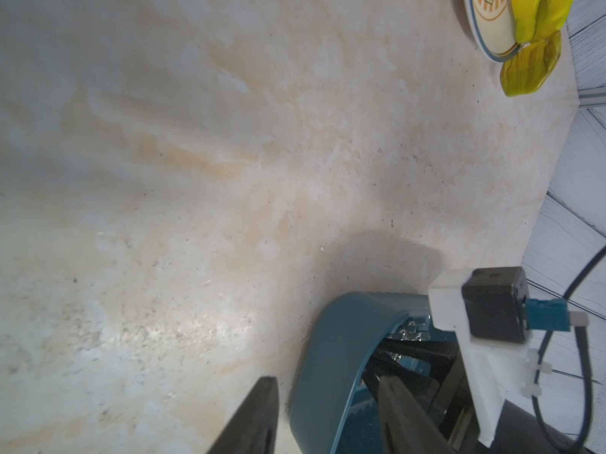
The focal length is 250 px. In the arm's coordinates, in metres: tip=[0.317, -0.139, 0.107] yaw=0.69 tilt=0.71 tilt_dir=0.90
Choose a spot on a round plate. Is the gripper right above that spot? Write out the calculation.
Round plate: at (491, 16)
Where the gripper would land: (225, 282)
Gap right in the picture: about 0.281 m
Gap up in the picture: about 0.190 m
Picture right, in the arm's axes = (cos(yaw), sin(yaw)) = (cos(0.69), sin(0.69)) = (0.771, 0.637)
Picture up, in the arm's axes = (-sin(yaw), cos(yaw)) = (-0.637, 0.771)
Move = gap right * picture right + gap up * picture up = 0.281 * (0.771, 0.637) + 0.190 * (-0.637, 0.771) = (0.096, 0.325) m
Target = tip + move = (0.317, -0.139) + (0.096, 0.325) = (0.413, 0.186) m
Length of the move = sqrt(0.096^2 + 0.325^2) = 0.339 m
Lined up (within 0.02 m)? 0.339 >= 0.02, so no
